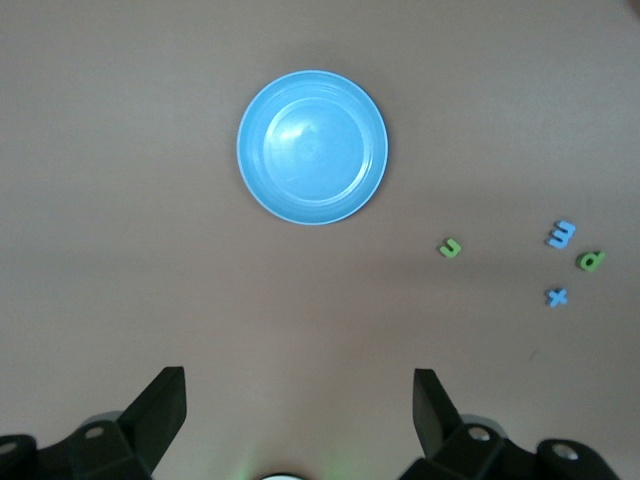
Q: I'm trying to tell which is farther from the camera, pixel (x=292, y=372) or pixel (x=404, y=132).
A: Pixel (x=292, y=372).
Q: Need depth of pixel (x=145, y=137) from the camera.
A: Roughly 21.3 inches.
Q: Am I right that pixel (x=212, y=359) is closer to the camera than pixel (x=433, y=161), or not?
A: Nope.
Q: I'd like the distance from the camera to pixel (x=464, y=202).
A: Roughly 21.3 inches.
